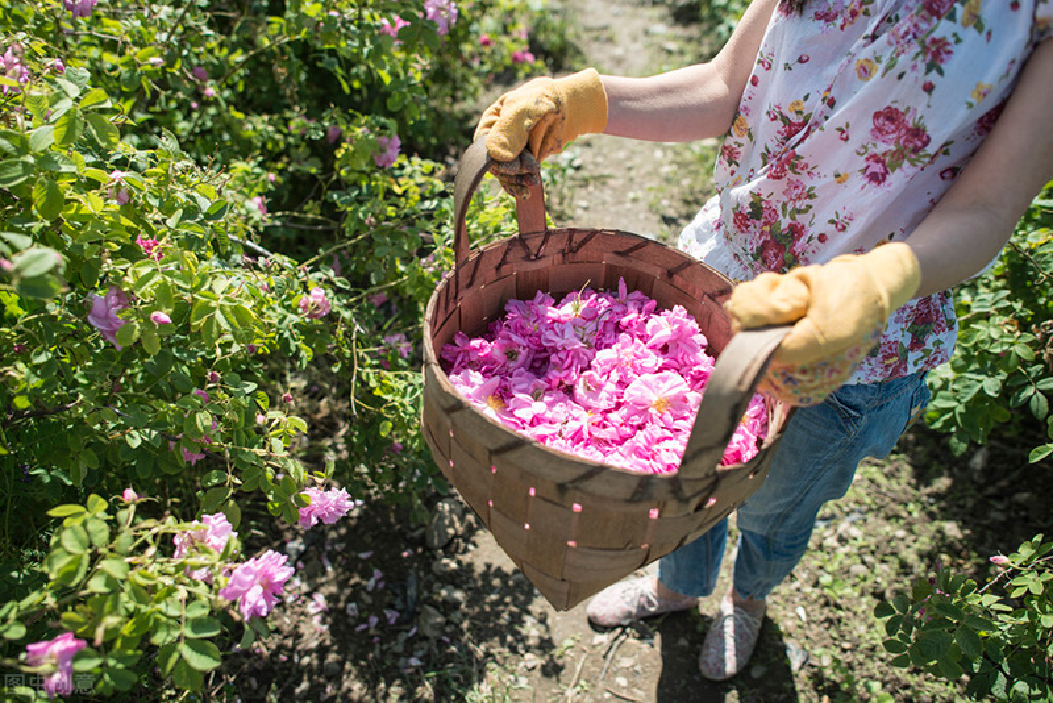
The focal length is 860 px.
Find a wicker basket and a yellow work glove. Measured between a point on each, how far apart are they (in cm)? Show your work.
Wicker basket: pixel (556, 485), depth ~ 84.8 cm
Yellow work glove: pixel (825, 316), depth ~ 79.3 cm
Offset in the image plane ~ 29.5 cm
Depth offset = 84.8 - 79.3 = 5.5 cm
Straight-line distance = sqrt(offset in the image plane**2 + depth offset**2) = sqrt(29.5**2 + 5.5**2) = 30.0 cm
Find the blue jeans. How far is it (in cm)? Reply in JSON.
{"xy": [800, 486], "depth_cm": 125.1}
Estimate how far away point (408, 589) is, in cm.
166.5
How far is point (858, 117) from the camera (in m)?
1.021
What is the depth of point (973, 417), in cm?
161.6
